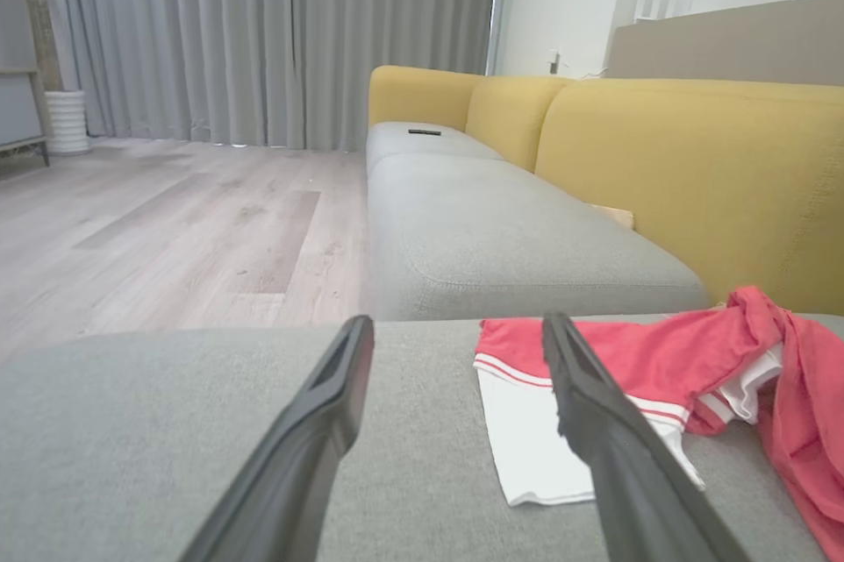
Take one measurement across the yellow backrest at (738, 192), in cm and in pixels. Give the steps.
Real span ≈ 41.4 cm
Edge pixels: (725, 295), (754, 82)
Span in the image = √((754 − 725)² + (295 − 82)²) = 215 px
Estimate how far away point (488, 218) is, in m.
0.836
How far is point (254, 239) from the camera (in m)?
1.594
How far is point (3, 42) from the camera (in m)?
2.196
